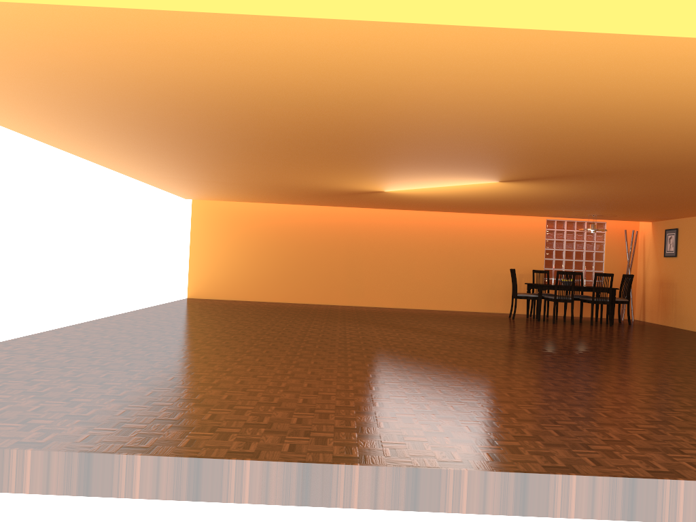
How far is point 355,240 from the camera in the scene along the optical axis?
35.2 ft

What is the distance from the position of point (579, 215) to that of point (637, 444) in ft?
24.9

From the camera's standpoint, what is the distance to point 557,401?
144 inches

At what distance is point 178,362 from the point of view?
14.2 feet

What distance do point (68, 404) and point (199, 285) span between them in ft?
25.6

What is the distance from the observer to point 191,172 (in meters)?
6.92

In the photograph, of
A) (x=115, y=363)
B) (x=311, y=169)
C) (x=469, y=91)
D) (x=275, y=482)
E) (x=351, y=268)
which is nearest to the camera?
(x=275, y=482)

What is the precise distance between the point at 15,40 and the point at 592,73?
265 centimetres

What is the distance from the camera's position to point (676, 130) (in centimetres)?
381

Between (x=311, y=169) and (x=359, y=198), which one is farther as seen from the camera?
(x=359, y=198)

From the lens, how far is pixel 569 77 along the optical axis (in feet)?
9.44

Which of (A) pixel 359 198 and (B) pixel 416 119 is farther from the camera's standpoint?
(A) pixel 359 198

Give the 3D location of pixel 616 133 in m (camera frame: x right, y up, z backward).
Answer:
(1.77, 0.84, -3.98)

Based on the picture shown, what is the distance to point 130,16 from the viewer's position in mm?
2399

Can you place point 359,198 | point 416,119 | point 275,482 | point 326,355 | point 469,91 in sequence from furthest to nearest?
point 359,198
point 326,355
point 416,119
point 469,91
point 275,482

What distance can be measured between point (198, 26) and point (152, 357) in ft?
8.99

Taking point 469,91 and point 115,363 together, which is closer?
point 469,91

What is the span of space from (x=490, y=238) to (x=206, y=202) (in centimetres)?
509

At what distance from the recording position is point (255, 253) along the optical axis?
35.1 feet

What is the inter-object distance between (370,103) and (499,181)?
3264 millimetres

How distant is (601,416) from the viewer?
3318mm

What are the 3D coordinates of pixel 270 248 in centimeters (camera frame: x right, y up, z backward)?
(-137, 22, -1072)

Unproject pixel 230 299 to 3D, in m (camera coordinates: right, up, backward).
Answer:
(-2.09, -0.68, -10.71)
